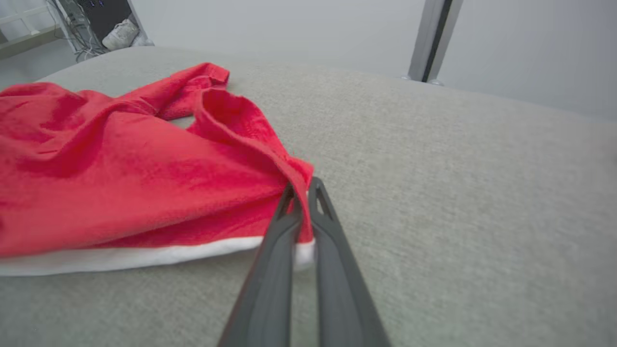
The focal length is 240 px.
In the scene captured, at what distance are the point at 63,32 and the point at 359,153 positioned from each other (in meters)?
2.435

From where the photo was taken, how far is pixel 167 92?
0.731 feet

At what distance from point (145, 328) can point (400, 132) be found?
8.38 inches

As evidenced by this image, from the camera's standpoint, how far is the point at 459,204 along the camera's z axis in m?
0.146

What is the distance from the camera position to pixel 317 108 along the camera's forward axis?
0.771 ft

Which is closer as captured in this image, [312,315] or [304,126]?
[312,315]

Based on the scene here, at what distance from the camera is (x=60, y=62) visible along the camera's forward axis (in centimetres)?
185.5

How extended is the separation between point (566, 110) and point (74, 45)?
2630 mm

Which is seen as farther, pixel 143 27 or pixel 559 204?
pixel 143 27

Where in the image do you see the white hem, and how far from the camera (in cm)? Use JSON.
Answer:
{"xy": [145, 257], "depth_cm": 12.6}

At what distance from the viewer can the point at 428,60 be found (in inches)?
20.66

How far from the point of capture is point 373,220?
0.460ft

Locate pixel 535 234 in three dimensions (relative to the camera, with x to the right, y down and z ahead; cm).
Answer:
(13.1, 3.8, 12.9)

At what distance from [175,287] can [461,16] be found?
0.599m

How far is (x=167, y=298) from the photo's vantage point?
119 mm

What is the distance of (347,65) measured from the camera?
60.0 cm

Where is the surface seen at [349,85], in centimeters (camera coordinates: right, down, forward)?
(5.1, -9.9, 27.8)

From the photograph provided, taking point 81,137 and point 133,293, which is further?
point 81,137
